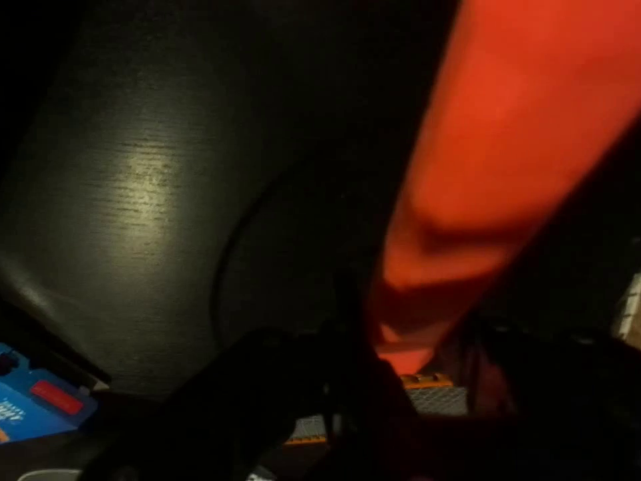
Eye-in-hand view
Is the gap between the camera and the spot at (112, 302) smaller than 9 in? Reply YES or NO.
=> NO
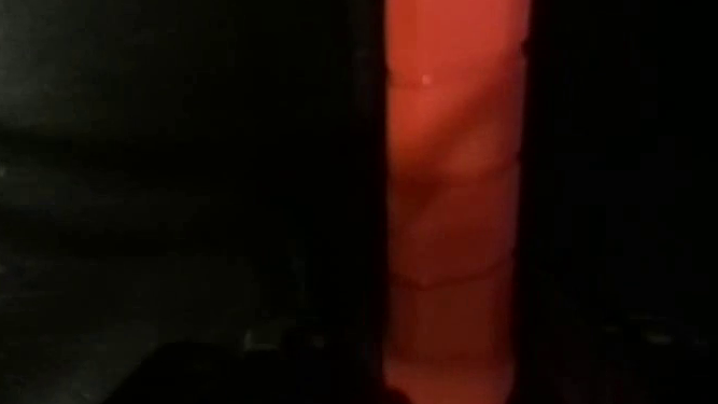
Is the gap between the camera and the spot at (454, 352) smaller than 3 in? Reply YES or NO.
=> NO
